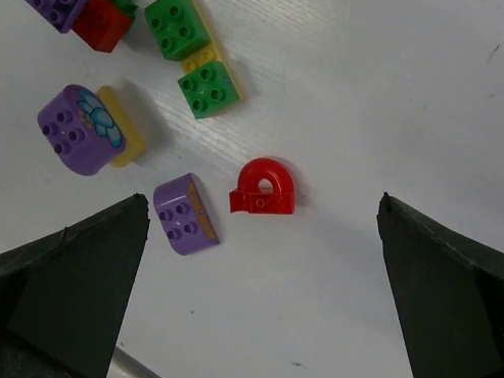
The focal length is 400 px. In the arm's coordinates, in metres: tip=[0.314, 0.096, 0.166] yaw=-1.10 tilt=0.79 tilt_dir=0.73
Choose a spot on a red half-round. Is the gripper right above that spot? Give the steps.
Red half-round: pixel (266, 189)
Where the gripper would land: (324, 154)
Gap right in the picture ≈ -0.043 m
Gap up in the picture ≈ -0.027 m
Picture right, in the arm's axes = (cos(yaw), sin(yaw)) = (cos(-1.10), sin(-1.10)) = (0.454, -0.891)
Picture up, in the arm's axes = (-sin(yaw), cos(yaw)) = (0.891, 0.454)
Move = gap right × picture right + gap up × picture up = -0.043 × (0.454, -0.891) + (-0.027) × (0.891, 0.454) = (-0.044, 0.026) m
New position = tip + move = (0.314, 0.096) + (-0.044, 0.026) = (0.270, 0.122) m
Length of the move = √((-0.044)² + 0.026²) = 0.051 m
Lined up (within 0.02 m)? 0.051 ≥ 0.02, so no
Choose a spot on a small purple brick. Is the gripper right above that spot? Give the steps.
Small purple brick: pixel (184, 213)
Where the gripper would land: (324, 154)
Gap right in the picture ≈ -0.104 m
Gap up in the picture ≈ -0.046 m
Picture right, in the arm's axes = (cos(yaw), sin(yaw)) = (cos(-1.10), sin(-1.10)) = (0.454, -0.891)
Picture up, in the arm's axes = (-sin(yaw), cos(yaw)) = (0.891, 0.454)
Move = gap right × picture right + gap up × picture up = -0.104 × (0.454, -0.891) + (-0.046) × (0.891, 0.454) = (-0.088, 0.072) m
New position = tip + move = (0.314, 0.096) + (-0.088, 0.072) = (0.226, 0.168) m
Length of the move = √((-0.088)² + 0.072²) = 0.114 m
Lined up (within 0.02 m)? 0.114 ≥ 0.02, so no
